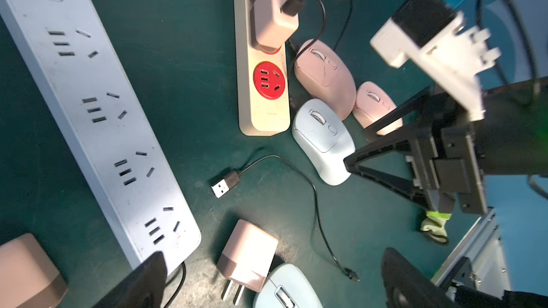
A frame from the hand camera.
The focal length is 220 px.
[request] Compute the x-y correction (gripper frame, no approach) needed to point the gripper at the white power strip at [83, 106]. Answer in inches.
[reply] To center the white power strip at [83, 106] on the tool axis, the gripper moves 4.7 inches to the left and 1.5 inches up.
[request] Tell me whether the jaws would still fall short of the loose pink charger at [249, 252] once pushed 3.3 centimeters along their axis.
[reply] yep
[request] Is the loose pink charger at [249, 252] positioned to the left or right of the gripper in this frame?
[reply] To reach the loose pink charger at [249, 252], the hand has to go left.
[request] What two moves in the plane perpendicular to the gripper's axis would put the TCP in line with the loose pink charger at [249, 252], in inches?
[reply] To line the gripper up with the loose pink charger at [249, 252] in its own frame, it should move 0.8 inches to the left and 3.3 inches down.
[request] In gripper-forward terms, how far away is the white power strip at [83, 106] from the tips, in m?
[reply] Counting only the direction the gripper points, the white power strip at [83, 106] is ahead of the jaw tips by 0.066 meters.
